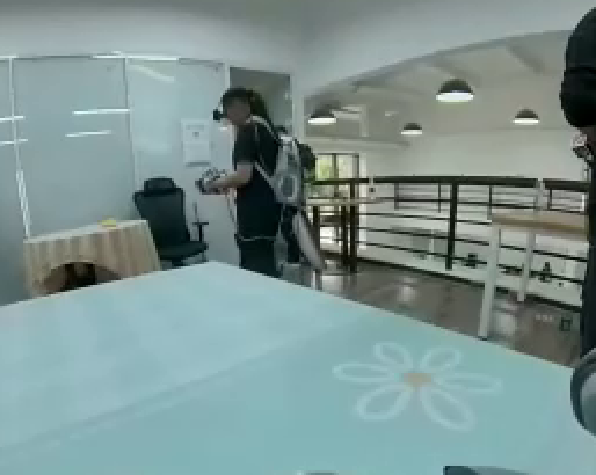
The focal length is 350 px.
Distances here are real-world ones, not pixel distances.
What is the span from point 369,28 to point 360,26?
0.398 feet

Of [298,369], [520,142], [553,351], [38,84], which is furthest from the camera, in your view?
[520,142]

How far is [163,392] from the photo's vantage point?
13.13 inches

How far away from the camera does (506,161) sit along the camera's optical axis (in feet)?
11.482

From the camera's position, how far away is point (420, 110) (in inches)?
165.77

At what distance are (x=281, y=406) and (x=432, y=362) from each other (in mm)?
182

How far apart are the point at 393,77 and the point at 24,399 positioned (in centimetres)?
397.9

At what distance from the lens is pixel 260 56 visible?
4.296 metres

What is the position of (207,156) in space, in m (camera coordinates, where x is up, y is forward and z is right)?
(0.918, 3.868, -0.989)

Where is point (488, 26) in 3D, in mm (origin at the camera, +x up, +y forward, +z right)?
(1757, 2549, 1506)

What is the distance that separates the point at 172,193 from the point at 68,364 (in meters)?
3.002

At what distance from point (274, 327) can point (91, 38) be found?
3779mm

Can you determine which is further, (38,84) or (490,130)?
(490,130)

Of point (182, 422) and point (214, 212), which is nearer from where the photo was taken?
point (182, 422)

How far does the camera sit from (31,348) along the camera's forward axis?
1.511 ft

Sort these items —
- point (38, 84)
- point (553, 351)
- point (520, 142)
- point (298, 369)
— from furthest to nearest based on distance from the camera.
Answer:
point (520, 142) → point (38, 84) → point (553, 351) → point (298, 369)

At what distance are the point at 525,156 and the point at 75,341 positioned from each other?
4.045 meters

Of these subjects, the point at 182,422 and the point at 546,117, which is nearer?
the point at 182,422

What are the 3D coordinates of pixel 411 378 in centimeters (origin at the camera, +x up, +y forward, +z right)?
(-14.5, 33.7, 12.1)

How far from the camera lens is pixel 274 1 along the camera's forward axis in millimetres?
4217

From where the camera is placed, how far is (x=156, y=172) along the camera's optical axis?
137.16 inches

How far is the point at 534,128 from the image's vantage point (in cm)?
320.8

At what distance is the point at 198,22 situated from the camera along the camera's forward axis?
3700 mm
